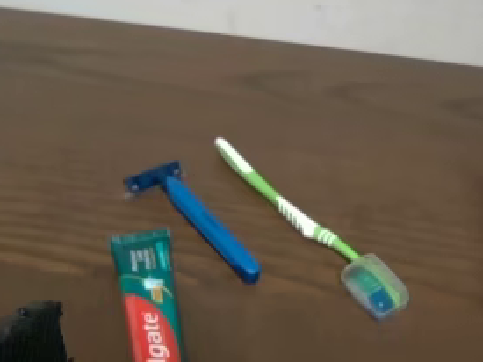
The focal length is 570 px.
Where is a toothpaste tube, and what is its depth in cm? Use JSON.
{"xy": [139, 250], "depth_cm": 31.9}
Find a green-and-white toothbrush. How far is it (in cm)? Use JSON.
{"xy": [369, 280], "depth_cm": 32.1}
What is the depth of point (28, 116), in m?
0.43
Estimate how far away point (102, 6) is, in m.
0.60
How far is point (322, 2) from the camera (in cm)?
59.9
